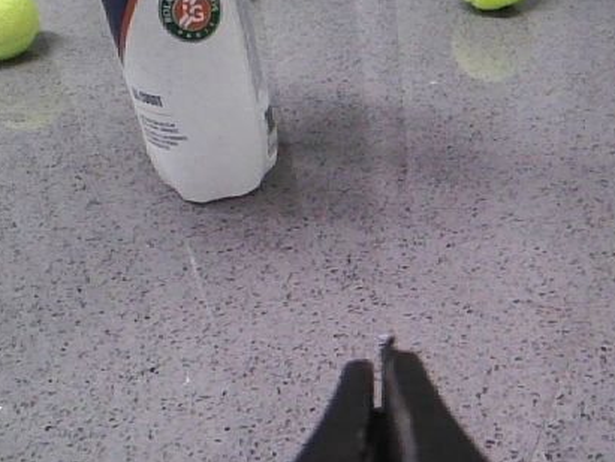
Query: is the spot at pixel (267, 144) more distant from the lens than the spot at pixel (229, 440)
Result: yes
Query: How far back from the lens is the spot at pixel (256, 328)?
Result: ~348 millimeters
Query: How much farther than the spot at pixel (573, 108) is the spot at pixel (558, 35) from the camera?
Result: ~81 millimeters
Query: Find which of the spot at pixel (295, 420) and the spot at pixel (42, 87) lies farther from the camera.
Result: the spot at pixel (42, 87)
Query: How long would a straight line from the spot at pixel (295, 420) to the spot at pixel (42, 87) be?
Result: ~375 millimeters
